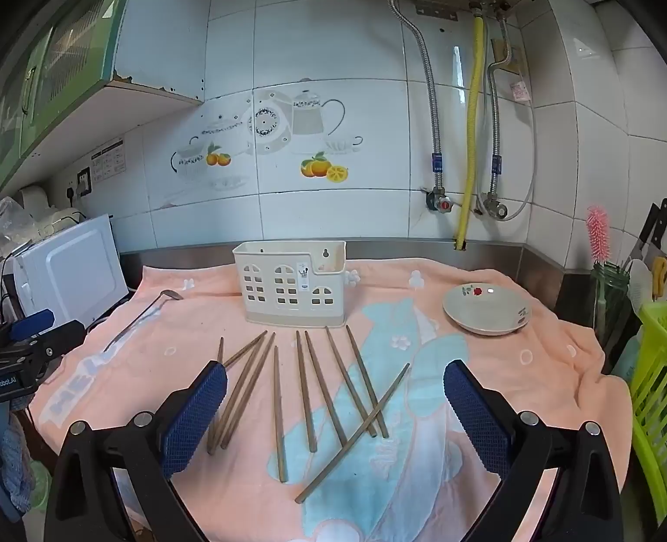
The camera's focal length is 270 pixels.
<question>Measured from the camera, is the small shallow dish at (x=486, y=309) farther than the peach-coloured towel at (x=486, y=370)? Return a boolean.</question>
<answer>True</answer>
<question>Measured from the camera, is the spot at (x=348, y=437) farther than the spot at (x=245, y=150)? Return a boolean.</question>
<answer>False</answer>
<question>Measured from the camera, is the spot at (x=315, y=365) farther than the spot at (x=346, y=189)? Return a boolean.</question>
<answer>False</answer>
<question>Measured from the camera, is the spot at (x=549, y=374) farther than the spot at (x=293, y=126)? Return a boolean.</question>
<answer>False</answer>
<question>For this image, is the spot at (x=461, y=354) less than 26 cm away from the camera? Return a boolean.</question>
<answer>False</answer>
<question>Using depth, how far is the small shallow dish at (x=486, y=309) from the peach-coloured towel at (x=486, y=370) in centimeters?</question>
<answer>18.3 cm.</answer>
